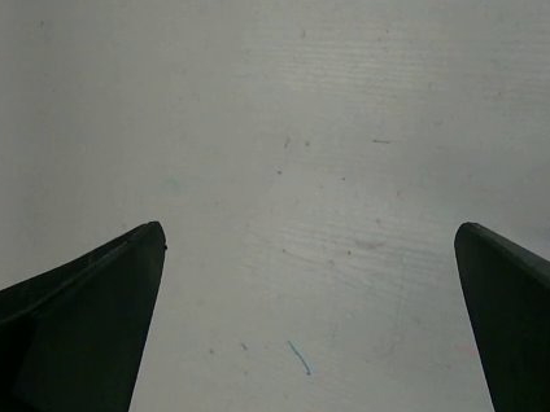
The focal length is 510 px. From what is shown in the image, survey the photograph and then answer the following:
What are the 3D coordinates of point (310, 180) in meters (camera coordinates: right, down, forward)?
(0.022, -0.015, 0.304)

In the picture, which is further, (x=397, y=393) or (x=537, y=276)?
(x=397, y=393)

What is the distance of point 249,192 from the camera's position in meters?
0.33

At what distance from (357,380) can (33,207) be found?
350mm

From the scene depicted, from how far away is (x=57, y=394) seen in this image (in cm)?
9.4

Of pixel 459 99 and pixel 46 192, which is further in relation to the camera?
pixel 46 192

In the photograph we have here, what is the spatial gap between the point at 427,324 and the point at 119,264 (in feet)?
0.64

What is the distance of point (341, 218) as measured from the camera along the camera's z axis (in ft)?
0.96

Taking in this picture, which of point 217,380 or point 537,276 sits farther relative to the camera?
point 217,380

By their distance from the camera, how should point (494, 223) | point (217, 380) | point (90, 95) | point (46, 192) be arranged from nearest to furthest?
point (494, 223) < point (217, 380) < point (90, 95) < point (46, 192)

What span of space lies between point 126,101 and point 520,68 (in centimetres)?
28.7

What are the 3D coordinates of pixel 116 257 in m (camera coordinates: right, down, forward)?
(-0.035, 0.011, 0.118)

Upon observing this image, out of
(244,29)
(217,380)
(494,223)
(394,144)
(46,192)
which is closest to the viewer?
(494,223)

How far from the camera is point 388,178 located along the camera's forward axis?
0.27 metres

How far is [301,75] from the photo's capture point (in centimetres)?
30.0

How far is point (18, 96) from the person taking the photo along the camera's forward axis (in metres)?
0.49

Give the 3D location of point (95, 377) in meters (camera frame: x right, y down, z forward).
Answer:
(-0.036, 0.035, 0.109)

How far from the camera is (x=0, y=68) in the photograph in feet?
1.67

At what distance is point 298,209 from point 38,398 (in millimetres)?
231

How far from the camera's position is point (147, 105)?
38.4cm

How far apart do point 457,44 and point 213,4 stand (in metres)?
0.17

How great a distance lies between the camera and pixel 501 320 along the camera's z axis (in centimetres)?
11.3

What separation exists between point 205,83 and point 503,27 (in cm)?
19.5
